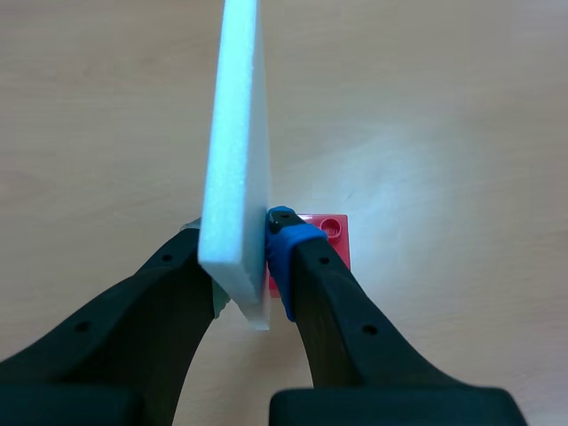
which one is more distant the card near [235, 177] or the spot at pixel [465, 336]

The spot at pixel [465, 336]

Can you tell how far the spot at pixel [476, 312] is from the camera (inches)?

Approximately 7.1 inches

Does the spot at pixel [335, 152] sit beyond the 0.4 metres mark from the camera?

No

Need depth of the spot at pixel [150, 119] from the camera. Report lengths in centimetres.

Approximately 24.8 centimetres

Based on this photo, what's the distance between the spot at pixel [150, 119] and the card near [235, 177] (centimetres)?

Approximately 20.6 centimetres

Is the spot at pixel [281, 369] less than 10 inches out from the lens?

Yes

